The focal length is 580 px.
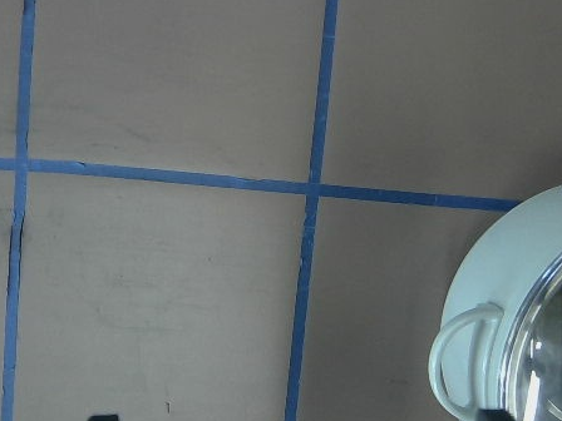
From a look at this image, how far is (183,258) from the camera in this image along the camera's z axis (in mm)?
475

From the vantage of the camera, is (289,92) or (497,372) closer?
(497,372)

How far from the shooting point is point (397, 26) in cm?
46.4

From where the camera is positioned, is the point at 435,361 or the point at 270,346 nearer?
the point at 435,361

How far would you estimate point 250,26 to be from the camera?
46.2 cm

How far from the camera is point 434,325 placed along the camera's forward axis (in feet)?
1.579

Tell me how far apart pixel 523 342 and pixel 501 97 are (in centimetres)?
20.9

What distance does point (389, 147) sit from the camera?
18.52 inches

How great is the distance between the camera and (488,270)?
15.76 inches

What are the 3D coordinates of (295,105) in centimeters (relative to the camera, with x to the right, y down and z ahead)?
(1.1, -8.4, 46.7)

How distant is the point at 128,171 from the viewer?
0.469 metres

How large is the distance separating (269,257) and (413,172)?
0.135m

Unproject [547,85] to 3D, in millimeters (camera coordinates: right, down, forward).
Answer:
(209, -98, 468)

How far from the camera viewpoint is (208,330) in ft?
1.573

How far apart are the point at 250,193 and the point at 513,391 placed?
23.7cm

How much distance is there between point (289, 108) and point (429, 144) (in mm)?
116

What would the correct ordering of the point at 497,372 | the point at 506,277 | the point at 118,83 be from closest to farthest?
the point at 497,372 < the point at 506,277 < the point at 118,83

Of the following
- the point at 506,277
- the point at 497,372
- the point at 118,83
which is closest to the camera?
the point at 497,372

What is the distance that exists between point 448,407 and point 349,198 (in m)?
0.178

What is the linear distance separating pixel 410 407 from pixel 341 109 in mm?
252

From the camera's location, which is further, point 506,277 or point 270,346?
point 270,346

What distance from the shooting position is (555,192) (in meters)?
0.419

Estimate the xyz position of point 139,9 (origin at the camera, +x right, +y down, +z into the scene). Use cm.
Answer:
(-11.3, -16.1, 46.0)
